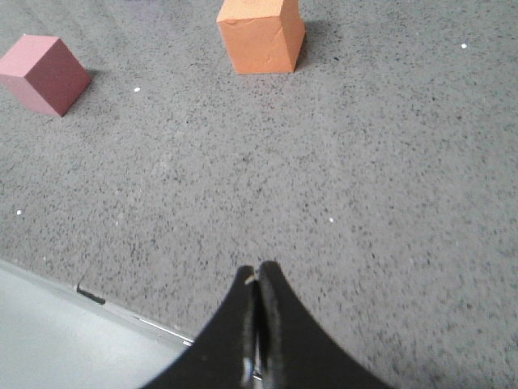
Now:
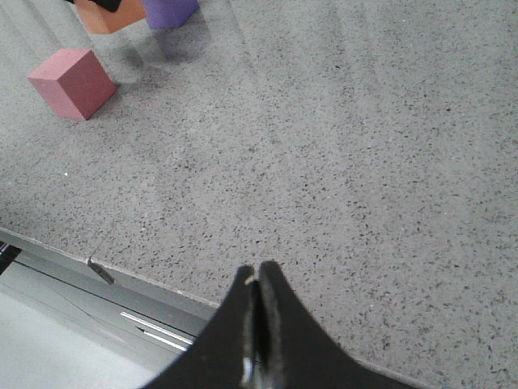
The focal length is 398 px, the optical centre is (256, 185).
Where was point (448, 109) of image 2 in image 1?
[459, 117]
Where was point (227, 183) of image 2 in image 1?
[221, 200]
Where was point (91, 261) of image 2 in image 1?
[79, 288]
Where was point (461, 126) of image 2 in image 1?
[473, 139]
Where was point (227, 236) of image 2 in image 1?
[223, 263]
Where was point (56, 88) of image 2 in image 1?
[24, 84]
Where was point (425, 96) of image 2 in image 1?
[433, 99]
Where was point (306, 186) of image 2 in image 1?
[306, 206]
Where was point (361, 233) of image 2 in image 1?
[367, 265]
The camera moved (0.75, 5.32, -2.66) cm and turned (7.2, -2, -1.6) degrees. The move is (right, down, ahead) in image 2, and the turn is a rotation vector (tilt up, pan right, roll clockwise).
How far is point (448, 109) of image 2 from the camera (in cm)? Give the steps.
Match in image 1: (459, 117)
Lens distortion: small
Without the rotation = (459, 117) rotated by (-7.2, 2, 1.6) degrees = (475, 173)
Shift in y = 173 - 109 = 64 px
Pixels from centre = 173 - 185 = -12 px
Depth = (focal length * move down - pixels from centre * move ahead) / shift = (398 * 5.32 - (-12) * (-2.66)) / 64 = (2117.36 - 31.92) / 64 = 2085.44 / 64 = 32.6 cm
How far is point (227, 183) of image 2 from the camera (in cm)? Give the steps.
Match in image 1: (221, 200)
Lens distortion: small
Without the rotation = (221, 200) rotated by (-7.2, 2, 1.6) degrees = (234, 250)
Shift in y = 250 - 183 = 67 px
Pixels from centre = 250 - 185 = 65 px
Depth = (focal length * move down - pixels from centre * move ahead) / shift = (398 * 5.32 - 65 * (-2.66)) / 67 = (2117.36 - (-172.9)) / 67 = 2290.26 / 67 = 34.2 cm
